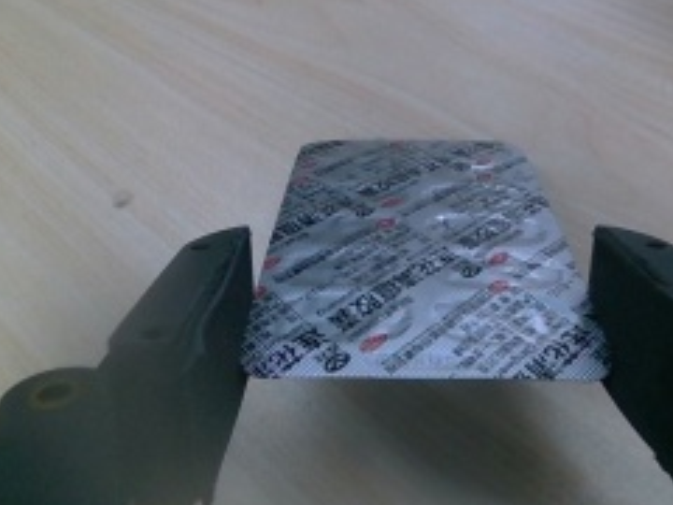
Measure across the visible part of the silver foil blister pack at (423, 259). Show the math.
Actual size ≈ 5.1 cm
Edges: (265, 258), (574, 261)
Apparent size = √((574 − 265)² + (261 − 258)²) = 309 px
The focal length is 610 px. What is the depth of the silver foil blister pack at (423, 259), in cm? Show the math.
Depth = focal length × actual size / apparent size = 610 × 5.1 / 309 = 10.1 cm
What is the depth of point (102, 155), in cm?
18.1
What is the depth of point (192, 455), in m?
0.07
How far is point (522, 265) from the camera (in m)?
0.10
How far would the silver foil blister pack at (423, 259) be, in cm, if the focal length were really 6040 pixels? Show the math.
Depth = focal length × actual size / apparent size = 6040 × 5.1 / 309 = 99.7 cm
